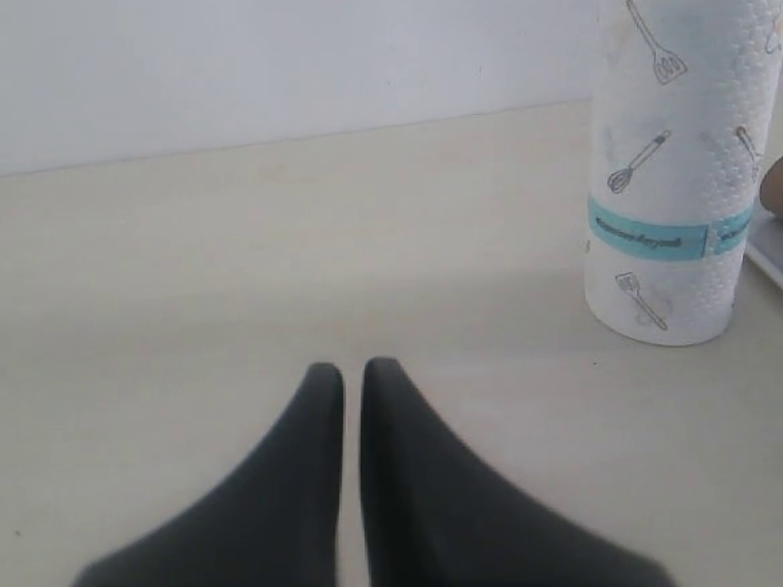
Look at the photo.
**Determine the lateral and vertical displacement of the end effector required to align it with the paper towel roll @ 692,38 in the end effector's frame.**
Right: 5.6 inches / up: 2.4 inches.

**Find the depth of the paper towel roll @ 692,38.**
Approx. 11.1 inches.

